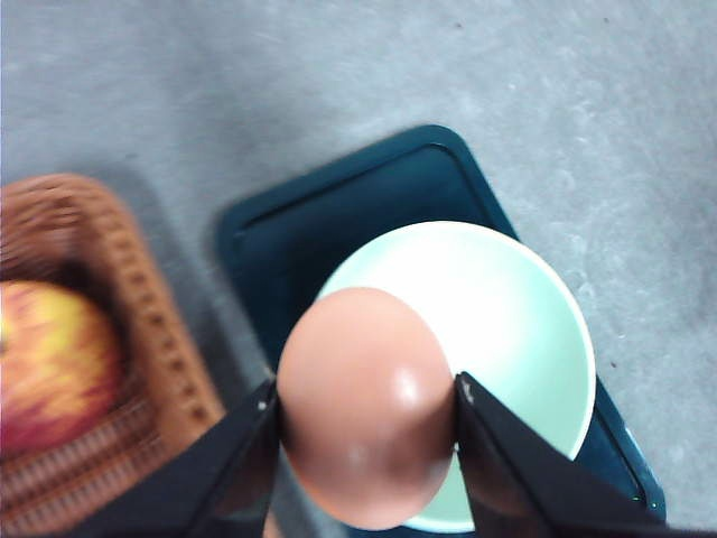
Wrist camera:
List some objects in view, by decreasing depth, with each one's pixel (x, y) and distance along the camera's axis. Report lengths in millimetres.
dark blue tray: [278, 247], 293 mm
brown wicker basket: [70, 230], 242 mm
red yellow apple: [61, 353], 203 mm

